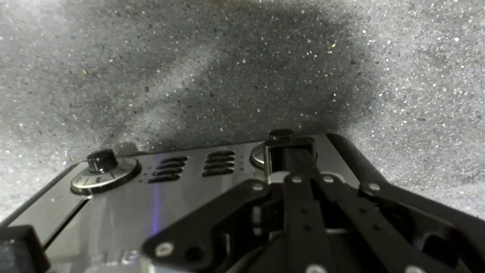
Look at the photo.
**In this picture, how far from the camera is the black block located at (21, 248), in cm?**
11.6cm.

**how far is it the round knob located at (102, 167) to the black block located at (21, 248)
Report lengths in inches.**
3.7in.

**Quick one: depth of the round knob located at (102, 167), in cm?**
20.5cm.

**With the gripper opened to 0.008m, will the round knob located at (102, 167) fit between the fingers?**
No.

